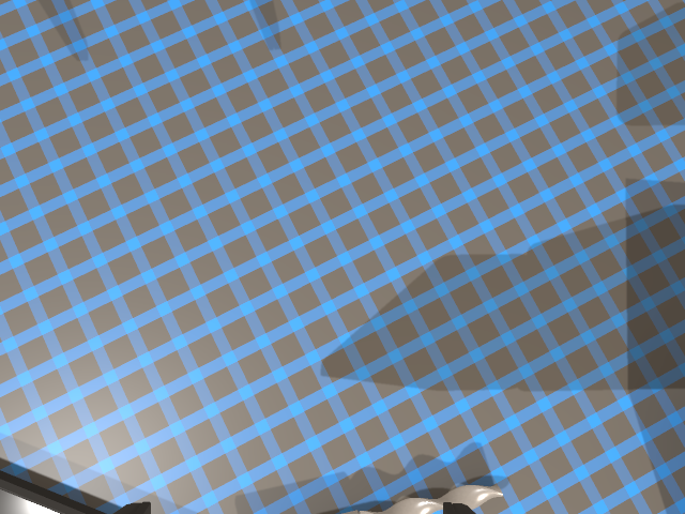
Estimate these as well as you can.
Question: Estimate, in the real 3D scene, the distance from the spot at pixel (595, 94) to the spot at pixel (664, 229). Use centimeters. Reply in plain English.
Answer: The estimated distance from the spot at pixel (664, 229) to the spot at pixel (595, 94) is 5.7 cm.

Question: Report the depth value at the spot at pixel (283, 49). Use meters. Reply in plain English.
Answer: The estimated depth of the spot at pixel (283, 49) from the camera is 0.190 m.

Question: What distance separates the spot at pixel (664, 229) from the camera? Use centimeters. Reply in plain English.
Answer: The distance from the camera to the spot at pixel (664, 229) is 18.6 cm.

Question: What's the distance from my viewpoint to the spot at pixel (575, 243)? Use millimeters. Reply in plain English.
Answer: From the viewpoint of this photo, the spot at pixel (575, 243) is 184 mm away.

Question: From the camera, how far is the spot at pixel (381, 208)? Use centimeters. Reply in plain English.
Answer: In camera coordinates, the spot at pixel (381, 208) has a depth of 18.3 cm.

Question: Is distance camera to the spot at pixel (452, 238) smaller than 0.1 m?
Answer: Nope

